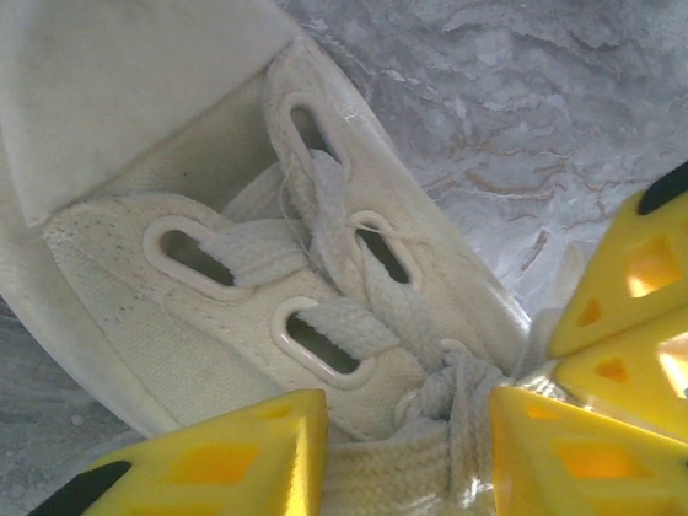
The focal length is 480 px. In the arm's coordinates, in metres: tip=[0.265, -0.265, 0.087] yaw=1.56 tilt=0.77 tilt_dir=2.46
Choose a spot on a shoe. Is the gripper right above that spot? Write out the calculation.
Shoe: pixel (222, 242)
Where the gripper would land: (405, 415)
Error right in the picture ≈ -0.031 m
Error up in the picture ≈ 0.035 m
Picture right, in the arm's axes = (cos(yaw), sin(yaw)) = (cos(1.56), sin(1.56)) = (0.011, 1.000)
Picture up, in the arm's axes = (-sin(yaw), cos(yaw)) = (-1.000, 0.011)
Move = error right × picture right + error up × picture up = -0.031 × (0.011, 1.000) + 0.035 × (-1.000, 0.011) = (-0.035, -0.031) m
Goal = tip + move = (0.265, -0.265) + (-0.035, -0.031) = (0.230, -0.296) m
Length of the move = √((-0.035)² + (-0.031)²) = 0.047 m
Lined up (within 0.02 m)? 0.047 ≥ 0.02, so no
